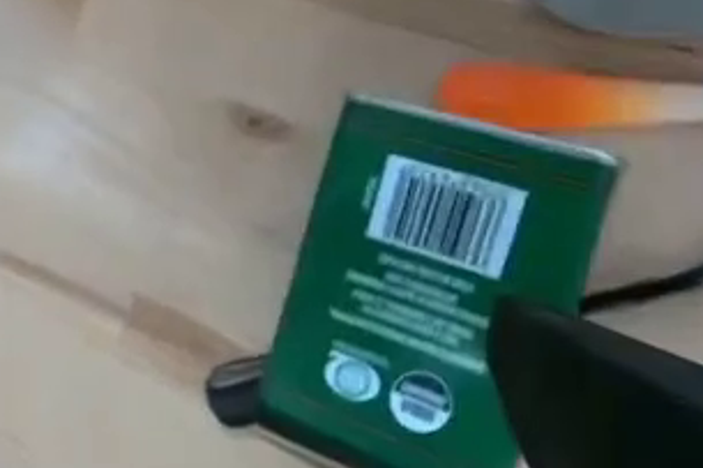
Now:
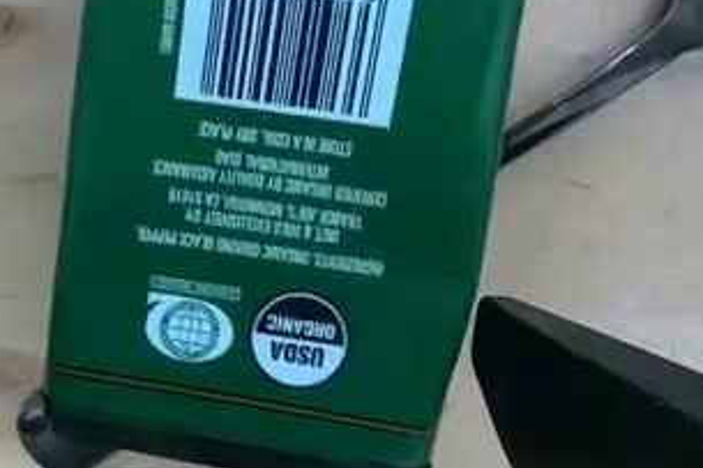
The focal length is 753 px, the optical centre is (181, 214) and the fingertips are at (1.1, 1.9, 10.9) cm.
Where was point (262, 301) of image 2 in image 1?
[401, 372]
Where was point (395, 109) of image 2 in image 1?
[504, 268]
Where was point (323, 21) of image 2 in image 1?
[465, 207]
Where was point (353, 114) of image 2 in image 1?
[477, 266]
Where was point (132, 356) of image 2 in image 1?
[313, 385]
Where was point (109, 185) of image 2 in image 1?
[318, 279]
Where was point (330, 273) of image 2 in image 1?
[448, 363]
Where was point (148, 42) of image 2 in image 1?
[355, 201]
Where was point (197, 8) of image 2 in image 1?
[387, 186]
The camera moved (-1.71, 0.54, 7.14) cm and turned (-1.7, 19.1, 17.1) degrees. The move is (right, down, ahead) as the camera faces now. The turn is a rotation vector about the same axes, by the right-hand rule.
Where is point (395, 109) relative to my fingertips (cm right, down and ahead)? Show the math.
Same point in image 1: (504, 268)
Lens distortion: small
Corrected for the turn = (504, 268) rotated by (1.7, -19.1, -17.1) degrees = (237, 188)
Parallax in x = 237 − 395 = -158 px
Pixels from centre = 237 − 181 = 56 px
Depth = (focal length × move right − pixels from centre × move ahead) ÷ parallax = (753 × (-1.71) − 56 × 7.14) ÷ (-158) = (-1287.63 − 399.84) ÷ (-158) = -1687.47 ÷ (-158) = 10.7 cm
Right of the camera = (x − centre x) × depth ÷ focal length = (395 − 181) × 10.7 ÷ 753 = 3.0 cm
Down from the camera = (y − centre y) × depth ÷ focal length = (109 − 214) × 10.7 ÷ 753 = -1.5 cm
Offset = (right, down, depth) − fingertips = (3.0, -1.5, 10.7) − (1.1, 1.9, 10.9) = (1.9, -3.4, -0.2) cm
Is that point where the fingertips would close? no
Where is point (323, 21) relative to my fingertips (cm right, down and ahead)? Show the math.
Same point in image 1: (465, 207)
Lens distortion: small
Corrected for the turn = (465, 207) rotated by (1.7, -19.1, -17.1) degrees = (189, 144)
Parallax in x = 189 − 323 = -134 px
Pixels from centre = 189 − 181 = 8 px
Depth = (focal length × move right − pixels from centre × move ahead) ÷ parallax = (753 × (-1.71) − 8 × 7.14) ÷ (-134) = (-1287.63 − 57.12) ÷ (-134) = -1344.75 ÷ (-134) = 10.0 cm
Right of the camera = (x − centre x) × depth ÷ focal length = (323 − 181) × 10.0 ÷ 753 = 1.9 cm
Down from the camera = (y − centre y) × depth ÷ focal length = (21 − 214) × 10.0 ÷ 753 = -2.6 cm
Offset = (right, down, depth) − fingertips = (1.9, -2.6, 10.0) − (1.1, 1.9, 10.9) = (0.8, -4.5, -0.9) cm
Is that point where the fingertips would close? no
